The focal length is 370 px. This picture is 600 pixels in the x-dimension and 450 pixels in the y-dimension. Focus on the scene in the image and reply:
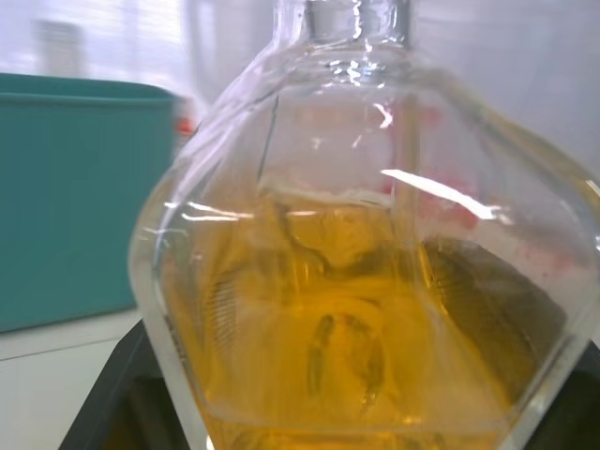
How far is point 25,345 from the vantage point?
241 mm

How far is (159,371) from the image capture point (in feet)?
0.210

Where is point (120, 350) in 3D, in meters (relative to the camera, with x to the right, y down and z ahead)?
(-0.034, 0.024, 0.070)

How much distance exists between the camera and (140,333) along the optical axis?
71mm

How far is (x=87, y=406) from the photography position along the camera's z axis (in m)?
0.062

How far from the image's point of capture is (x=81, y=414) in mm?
61

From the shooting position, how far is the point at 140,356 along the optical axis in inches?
2.59

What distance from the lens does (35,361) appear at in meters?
0.240

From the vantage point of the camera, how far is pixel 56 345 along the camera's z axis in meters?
0.249

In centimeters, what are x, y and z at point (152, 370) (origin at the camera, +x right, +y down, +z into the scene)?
(-2.6, 2.5, 6.4)

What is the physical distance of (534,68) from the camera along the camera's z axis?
1.439ft

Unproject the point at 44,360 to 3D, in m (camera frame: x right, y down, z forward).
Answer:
(-0.169, 0.090, 0.241)
